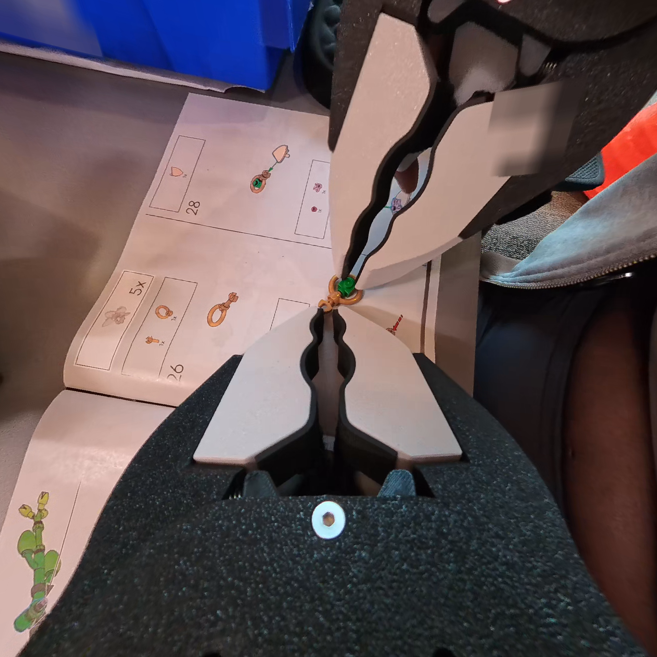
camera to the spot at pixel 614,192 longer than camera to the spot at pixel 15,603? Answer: yes
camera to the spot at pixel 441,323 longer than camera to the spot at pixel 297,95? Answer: no
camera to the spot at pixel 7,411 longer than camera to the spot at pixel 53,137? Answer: no
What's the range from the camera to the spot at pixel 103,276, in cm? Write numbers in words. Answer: fifteen centimetres
